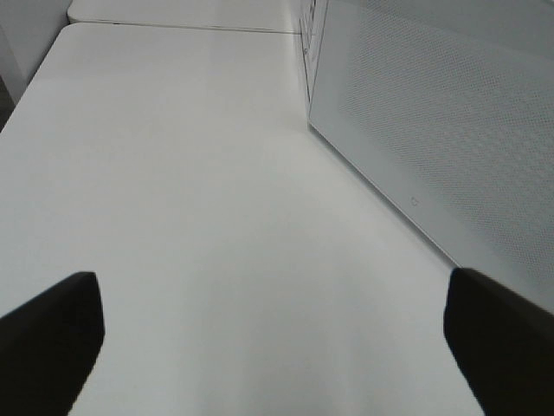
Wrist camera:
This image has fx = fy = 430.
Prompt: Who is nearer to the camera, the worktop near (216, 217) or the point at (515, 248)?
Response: the point at (515, 248)

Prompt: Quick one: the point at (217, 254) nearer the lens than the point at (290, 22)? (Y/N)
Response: Y

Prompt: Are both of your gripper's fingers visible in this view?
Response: Yes, both are.

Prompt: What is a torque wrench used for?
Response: Tightening bolts to a set torque.

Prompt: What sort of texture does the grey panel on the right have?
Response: It's covered in a fine, regular pattern of tiny dots, like perforations.

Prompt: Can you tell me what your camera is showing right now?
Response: I see a bare, pale, smooth surface with a grey panel standing along its right side and two dark gripper fingers at the lower corners.

